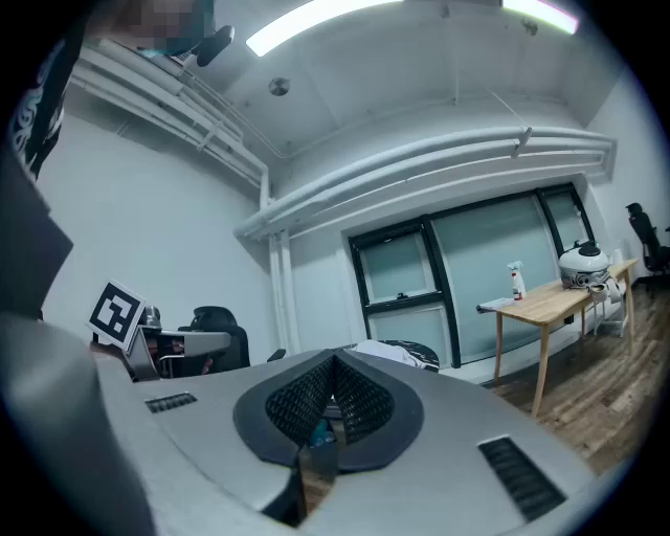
point (450, 224) range from camera: 1.50 m
estimated depth of point (186, 265): 1.11 m
point (342, 203) observed depth: 1.60 m
